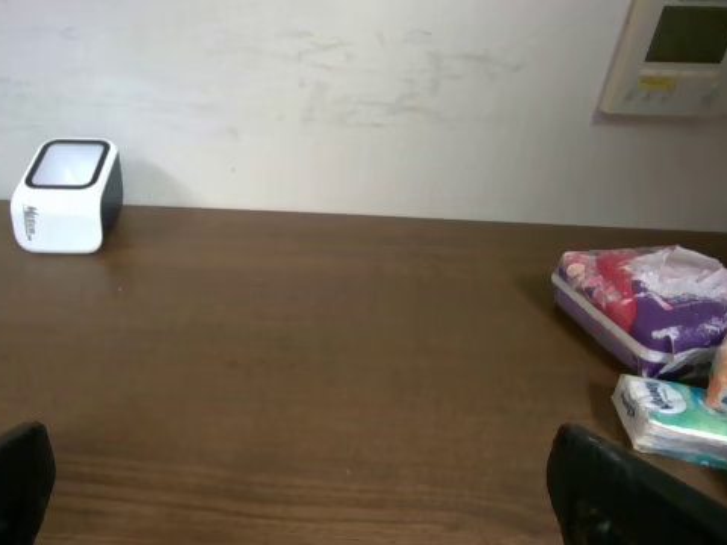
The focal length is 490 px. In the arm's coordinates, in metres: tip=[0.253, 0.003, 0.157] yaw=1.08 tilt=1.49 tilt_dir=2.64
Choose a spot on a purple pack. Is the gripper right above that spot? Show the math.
Purple pack: pixel (662, 303)
Where the gripper would land: below the image
Offset right in the image: about 0.269 m
Offset up in the image: about 0.232 m
Image right, in the arm's axes = (cos(yaw), sin(yaw)) = (cos(1.08), sin(1.08)) = (0.471, 0.882)
Image up, in the arm's axes = (-sin(yaw), cos(yaw)) = (-0.882, 0.471)
Move = offset right * image right + offset up * image up = 0.269 * (0.471, 0.882) + 0.232 * (-0.882, 0.471) = (-0.078, 0.347) m
New position = tip + move = (0.253, 0.003) + (-0.078, 0.347) = (0.175, 0.350) m
Length of the move = sqrt((-0.078)^2 + 0.347^2) = 0.356 m
Lined up (within 0.02 m)? 0.356 >= 0.02, so no
